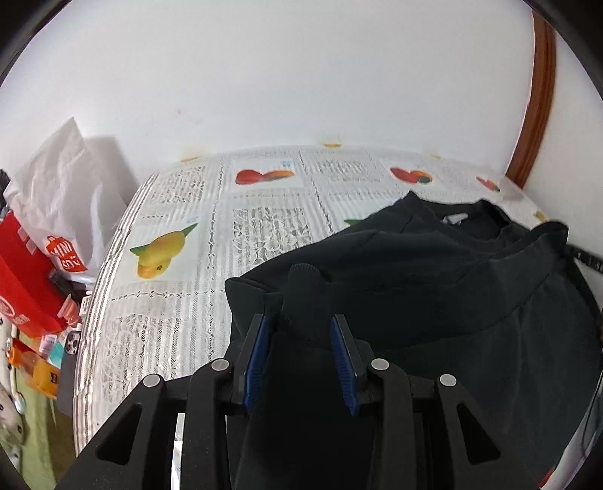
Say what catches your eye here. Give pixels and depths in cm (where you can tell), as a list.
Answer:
- white shopping bag (64, 188)
- phone (74, 343)
- black sweater (415, 271)
- fruit-print tablecloth (181, 302): 17.7 cm
- red box (22, 287)

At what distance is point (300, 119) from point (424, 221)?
0.895 feet

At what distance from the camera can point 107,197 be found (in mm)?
303

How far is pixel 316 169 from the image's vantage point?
1.062 ft

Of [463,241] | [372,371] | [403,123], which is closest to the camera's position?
[372,371]

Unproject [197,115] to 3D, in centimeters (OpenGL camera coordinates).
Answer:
(-16.8, 24.1, -30.2)

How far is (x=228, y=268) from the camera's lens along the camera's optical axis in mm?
202

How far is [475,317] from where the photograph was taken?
0.141m

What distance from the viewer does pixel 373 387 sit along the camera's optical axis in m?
0.066

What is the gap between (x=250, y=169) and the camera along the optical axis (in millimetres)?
319

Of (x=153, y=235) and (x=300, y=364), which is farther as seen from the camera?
(x=153, y=235)

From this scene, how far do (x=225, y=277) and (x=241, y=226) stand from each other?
6.6 cm

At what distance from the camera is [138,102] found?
24.9cm

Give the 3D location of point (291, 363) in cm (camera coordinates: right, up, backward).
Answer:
(-0.4, -5.6, -11.8)

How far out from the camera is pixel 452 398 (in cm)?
5.2

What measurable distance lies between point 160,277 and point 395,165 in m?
0.389

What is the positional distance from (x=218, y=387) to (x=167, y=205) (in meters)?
0.270

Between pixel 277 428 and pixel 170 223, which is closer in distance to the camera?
pixel 277 428
